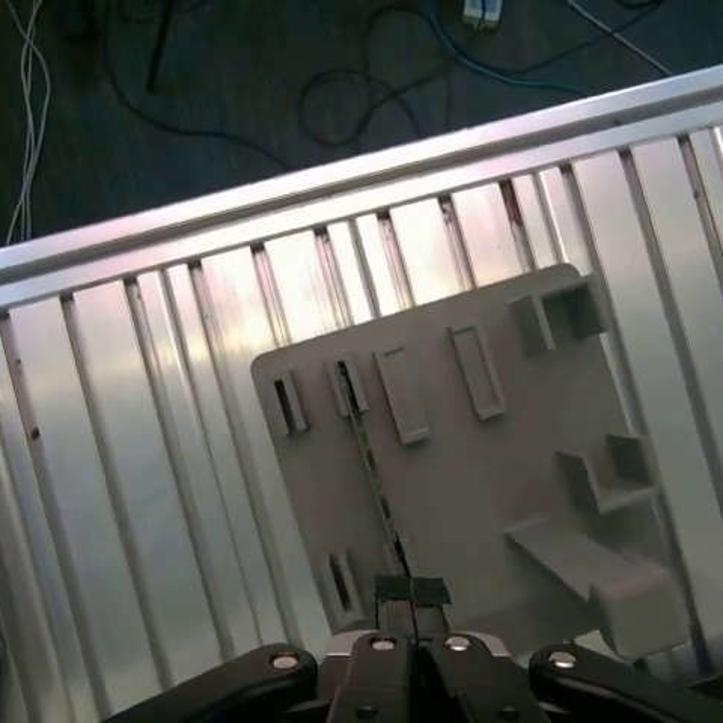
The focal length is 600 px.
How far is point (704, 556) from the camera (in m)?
0.364
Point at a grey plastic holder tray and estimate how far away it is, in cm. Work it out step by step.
Position in the image: (518, 482)
Edge pixels: (307, 549), (649, 445)
Apparent size = √((649 − 307)² + (549 − 445)²) = 357 px
Real size ≈ 20.1 cm
Depth = focal length × real size ÷ apparent size = 600 × 20.1 ÷ 357 = 33.8 cm
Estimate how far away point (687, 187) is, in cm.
37.4
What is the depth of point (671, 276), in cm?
37.0
